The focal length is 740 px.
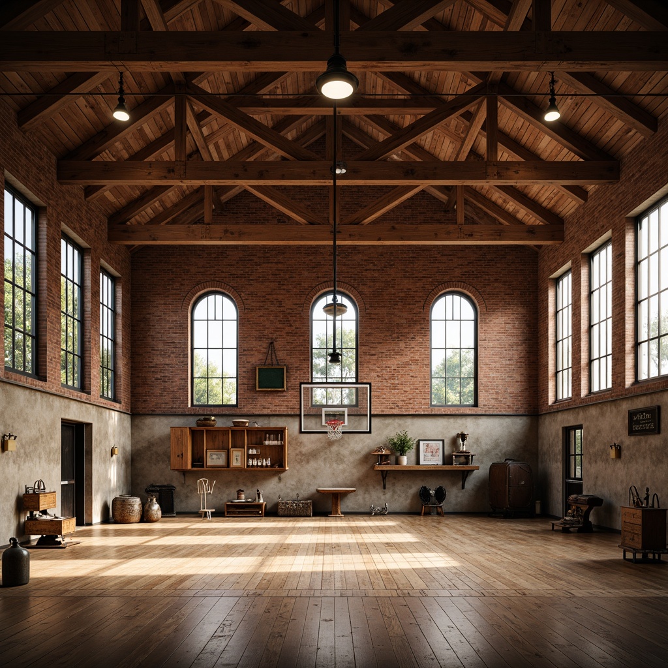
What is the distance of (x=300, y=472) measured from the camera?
49.2 feet

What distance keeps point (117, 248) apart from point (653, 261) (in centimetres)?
970

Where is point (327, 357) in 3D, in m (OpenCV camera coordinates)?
(-0.13, 0.48, 15.30)

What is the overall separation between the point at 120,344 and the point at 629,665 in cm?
1216

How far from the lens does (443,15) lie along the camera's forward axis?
1102 centimetres

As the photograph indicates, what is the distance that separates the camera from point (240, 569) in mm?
7660

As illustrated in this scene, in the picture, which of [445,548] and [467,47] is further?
[445,548]

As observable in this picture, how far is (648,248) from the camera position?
10.6 m

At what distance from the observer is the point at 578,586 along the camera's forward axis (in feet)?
21.5

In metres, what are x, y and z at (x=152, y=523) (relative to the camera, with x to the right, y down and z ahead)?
(-3.29, 3.44, 13.33)

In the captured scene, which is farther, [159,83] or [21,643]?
[159,83]

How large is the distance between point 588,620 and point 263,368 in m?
10.5

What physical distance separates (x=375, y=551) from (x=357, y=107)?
7.11m

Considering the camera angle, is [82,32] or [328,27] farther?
[328,27]

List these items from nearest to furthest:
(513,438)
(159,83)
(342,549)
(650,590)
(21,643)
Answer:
(21,643) < (650,590) < (342,549) < (159,83) < (513,438)

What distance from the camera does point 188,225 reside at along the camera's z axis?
13688mm

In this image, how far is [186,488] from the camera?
15.0 meters

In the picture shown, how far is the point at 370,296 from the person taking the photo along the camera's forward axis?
15.4 metres

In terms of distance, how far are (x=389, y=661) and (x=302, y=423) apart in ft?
35.6

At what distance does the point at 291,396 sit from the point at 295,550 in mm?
6102

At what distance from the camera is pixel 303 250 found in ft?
50.8

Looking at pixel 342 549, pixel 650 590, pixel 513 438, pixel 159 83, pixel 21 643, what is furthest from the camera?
pixel 513 438

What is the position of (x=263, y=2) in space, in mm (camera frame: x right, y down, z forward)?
(-756, -3570, 7930)
